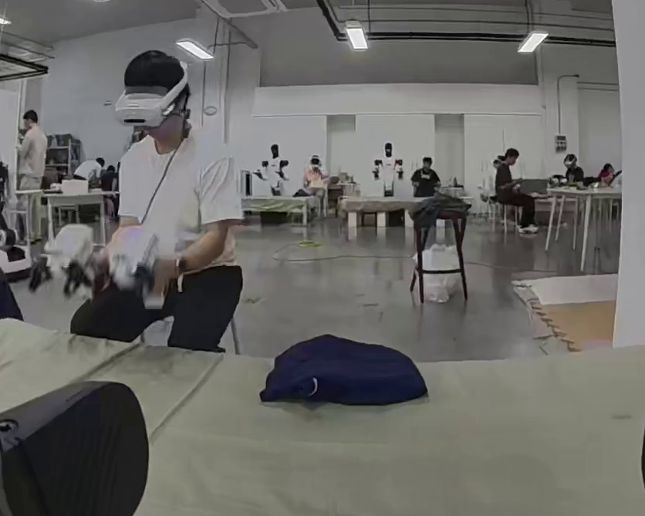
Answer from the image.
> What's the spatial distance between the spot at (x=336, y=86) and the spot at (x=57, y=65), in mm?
7861
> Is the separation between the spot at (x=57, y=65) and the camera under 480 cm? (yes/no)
No
